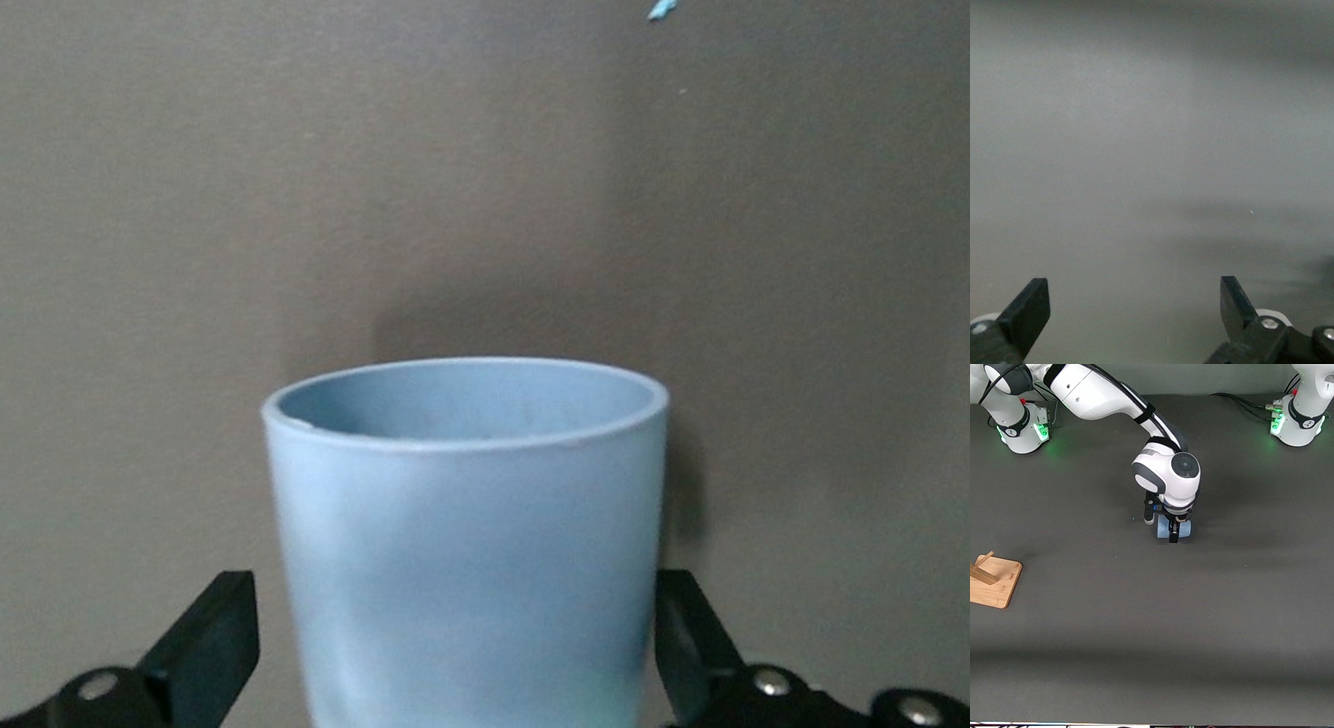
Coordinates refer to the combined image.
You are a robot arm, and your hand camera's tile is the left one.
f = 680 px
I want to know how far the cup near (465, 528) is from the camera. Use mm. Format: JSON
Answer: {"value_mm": 114}
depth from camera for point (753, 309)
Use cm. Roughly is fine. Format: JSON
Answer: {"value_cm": 18}
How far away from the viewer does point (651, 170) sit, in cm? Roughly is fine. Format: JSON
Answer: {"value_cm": 17}
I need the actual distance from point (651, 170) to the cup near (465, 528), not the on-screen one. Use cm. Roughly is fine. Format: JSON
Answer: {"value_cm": 11}
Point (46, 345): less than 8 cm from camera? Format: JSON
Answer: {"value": false}
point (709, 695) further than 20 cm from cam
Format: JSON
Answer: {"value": false}
